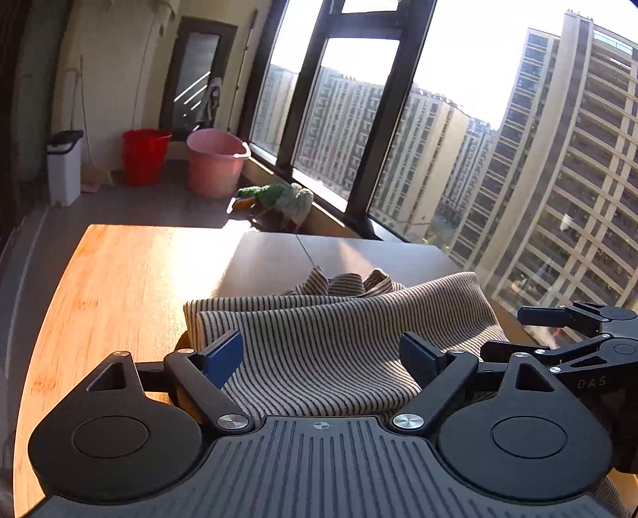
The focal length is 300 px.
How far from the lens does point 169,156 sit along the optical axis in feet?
6.356

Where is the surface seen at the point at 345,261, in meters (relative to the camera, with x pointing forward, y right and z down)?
(0.369, 0.033, -0.005)

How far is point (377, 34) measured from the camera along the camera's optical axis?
1075mm

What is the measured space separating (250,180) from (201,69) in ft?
3.183

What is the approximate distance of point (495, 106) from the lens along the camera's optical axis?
32.56 inches

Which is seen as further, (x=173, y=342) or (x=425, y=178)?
(x=425, y=178)

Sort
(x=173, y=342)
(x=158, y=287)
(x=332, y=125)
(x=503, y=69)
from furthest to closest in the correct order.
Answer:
(x=332, y=125)
(x=503, y=69)
(x=158, y=287)
(x=173, y=342)

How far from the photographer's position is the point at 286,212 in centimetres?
149.8

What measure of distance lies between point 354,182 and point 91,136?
1.725m

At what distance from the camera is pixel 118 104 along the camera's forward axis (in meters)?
1.443

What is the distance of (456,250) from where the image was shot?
1071mm

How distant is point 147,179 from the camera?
1649mm

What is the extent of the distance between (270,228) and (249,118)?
44.93 inches

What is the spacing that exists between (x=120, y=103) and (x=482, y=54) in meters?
2.078

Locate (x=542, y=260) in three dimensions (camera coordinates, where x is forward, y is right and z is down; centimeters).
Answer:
(80.2, 75.6, -1.9)

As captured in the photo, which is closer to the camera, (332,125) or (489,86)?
(489,86)

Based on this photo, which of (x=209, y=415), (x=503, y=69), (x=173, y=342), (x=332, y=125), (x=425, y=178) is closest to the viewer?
(x=209, y=415)

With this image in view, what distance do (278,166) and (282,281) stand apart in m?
1.670

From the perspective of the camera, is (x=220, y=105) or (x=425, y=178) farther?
(x=220, y=105)

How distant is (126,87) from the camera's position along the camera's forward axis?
1.418 meters

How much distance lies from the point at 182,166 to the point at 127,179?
0.489 metres

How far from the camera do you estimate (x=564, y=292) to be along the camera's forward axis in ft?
2.439

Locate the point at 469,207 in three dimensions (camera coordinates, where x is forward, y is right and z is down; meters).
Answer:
(0.999, 0.564, -0.219)
